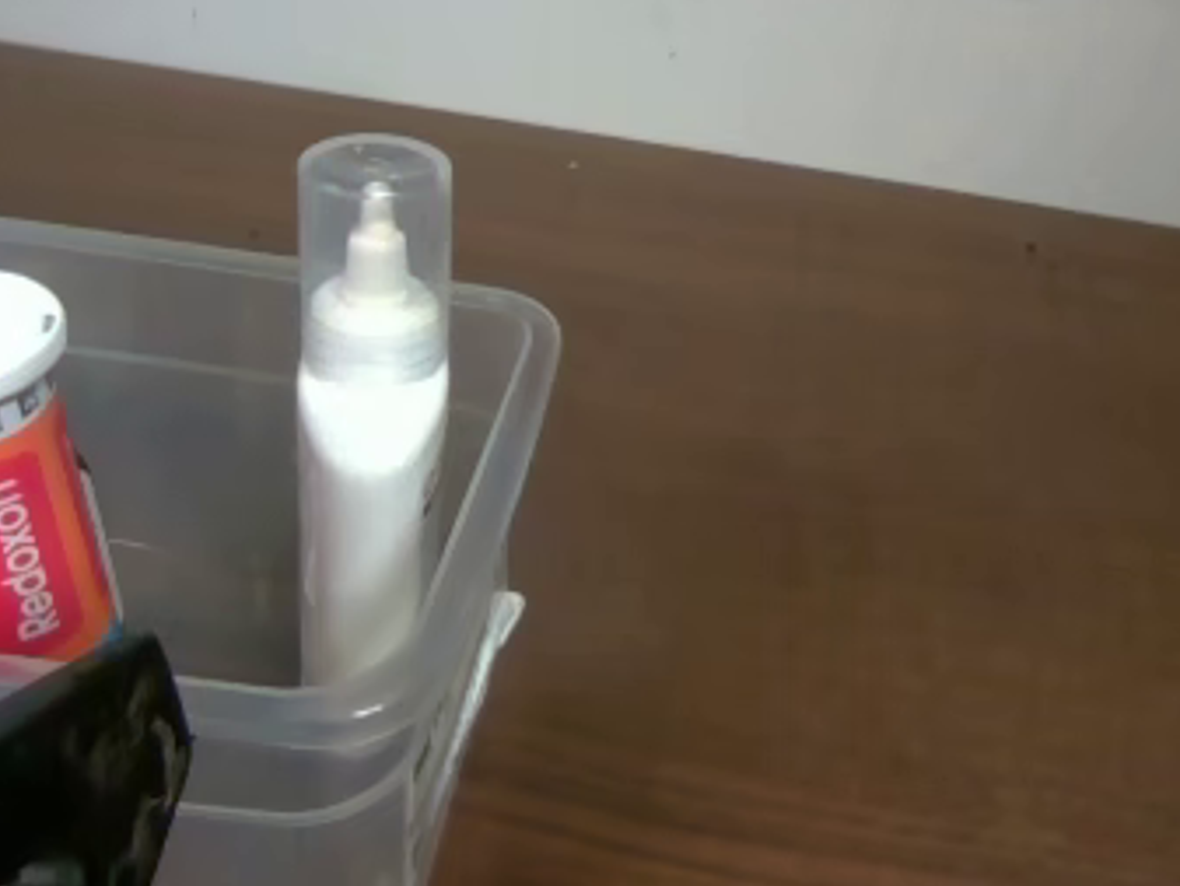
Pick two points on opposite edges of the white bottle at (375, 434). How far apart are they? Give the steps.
True size ≈ 2.9 cm
Edges: (299, 434), (442, 434)
Size in pixels = 442 − 299 = 143 px
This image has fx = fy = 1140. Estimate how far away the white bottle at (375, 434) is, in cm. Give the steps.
Depth = focal length × true size / size in pixels = 1140 × 2.9 / 143 = 23.1 cm
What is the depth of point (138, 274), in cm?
28.2
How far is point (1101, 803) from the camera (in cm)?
29.6
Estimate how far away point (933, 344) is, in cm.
49.0
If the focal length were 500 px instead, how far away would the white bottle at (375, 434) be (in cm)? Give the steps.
Depth = focal length × true size / size in pixels = 500 × 2.9 / 143 = 10.1 cm
